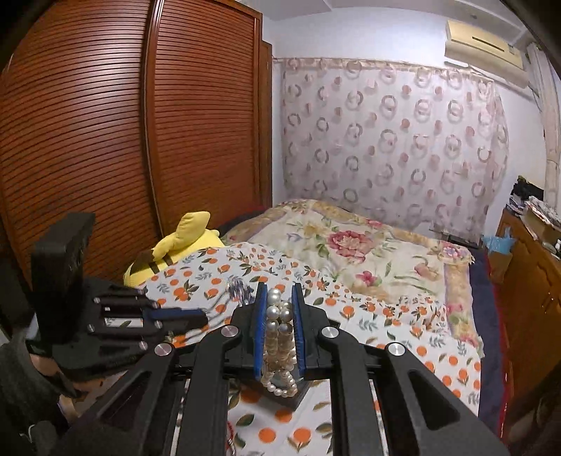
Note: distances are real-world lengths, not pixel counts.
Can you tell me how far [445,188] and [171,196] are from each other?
2.076m

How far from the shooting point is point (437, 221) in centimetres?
163.3

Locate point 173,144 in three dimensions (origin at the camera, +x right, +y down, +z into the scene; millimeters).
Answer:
(-464, -402, 800)

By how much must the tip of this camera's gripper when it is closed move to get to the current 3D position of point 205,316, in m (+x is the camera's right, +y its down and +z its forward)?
(-0.071, 0.039, 0.056)

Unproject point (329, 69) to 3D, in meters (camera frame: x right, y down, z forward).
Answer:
(0.481, -1.601, 1.576)

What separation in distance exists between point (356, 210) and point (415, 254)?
1119 mm

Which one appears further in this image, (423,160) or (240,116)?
(423,160)

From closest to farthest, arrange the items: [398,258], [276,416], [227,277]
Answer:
[276,416], [227,277], [398,258]

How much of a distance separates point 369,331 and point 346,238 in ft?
2.943

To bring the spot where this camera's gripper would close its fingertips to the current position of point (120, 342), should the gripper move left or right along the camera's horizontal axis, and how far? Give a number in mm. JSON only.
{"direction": "left", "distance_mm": 120}

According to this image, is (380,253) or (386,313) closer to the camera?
(386,313)

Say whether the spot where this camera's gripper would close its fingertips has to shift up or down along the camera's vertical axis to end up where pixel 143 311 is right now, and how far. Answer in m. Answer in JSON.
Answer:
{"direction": "down", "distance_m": 0.033}

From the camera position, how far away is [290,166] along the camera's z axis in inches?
89.13

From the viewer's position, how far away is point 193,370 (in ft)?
0.184

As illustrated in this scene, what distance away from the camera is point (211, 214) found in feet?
3.694

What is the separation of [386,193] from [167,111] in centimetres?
186.4

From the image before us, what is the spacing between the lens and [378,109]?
60.57 inches

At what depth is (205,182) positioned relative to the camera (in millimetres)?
1026

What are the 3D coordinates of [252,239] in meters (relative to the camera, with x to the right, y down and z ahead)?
(-0.132, 0.010, 1.053)

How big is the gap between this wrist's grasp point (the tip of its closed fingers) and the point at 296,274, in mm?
632

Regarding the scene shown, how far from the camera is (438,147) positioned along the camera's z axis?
4.515ft

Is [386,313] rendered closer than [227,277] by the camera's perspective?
No

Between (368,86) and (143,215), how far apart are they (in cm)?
200.2

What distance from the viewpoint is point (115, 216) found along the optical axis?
689 millimetres

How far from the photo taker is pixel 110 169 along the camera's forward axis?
616 mm

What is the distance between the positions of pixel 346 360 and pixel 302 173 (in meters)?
2.288

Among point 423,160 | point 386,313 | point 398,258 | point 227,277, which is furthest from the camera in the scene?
point 423,160
